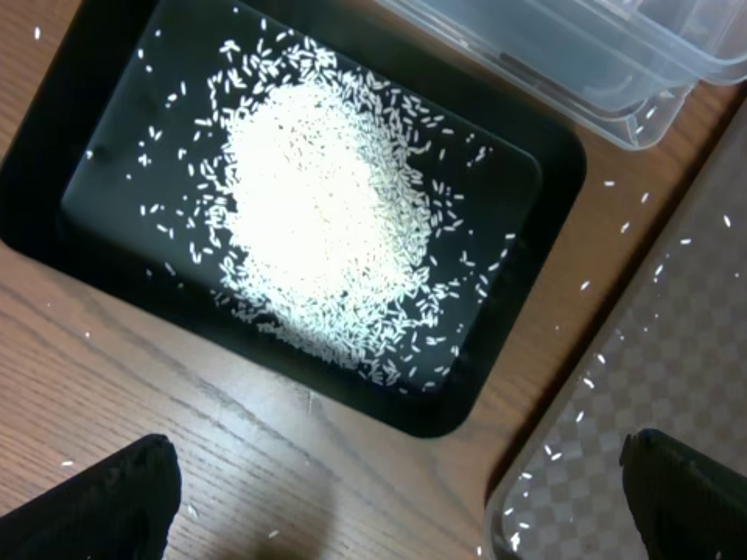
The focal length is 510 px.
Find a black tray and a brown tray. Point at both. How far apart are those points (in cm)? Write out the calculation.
Black tray: pixel (63, 196), depth ≈ 28.6 cm
Brown tray: pixel (727, 363), depth ≈ 32.1 cm
Offset in the image plane ≈ 41.4 cm
Depth offset = 32.1 − 28.6 = 3.5 cm
Total distance = √(offset in the image plane² + depth offset²) = √(41.4² + 3.5²) = 41.5 cm
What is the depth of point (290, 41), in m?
0.293
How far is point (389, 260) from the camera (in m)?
0.303
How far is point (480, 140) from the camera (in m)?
0.305
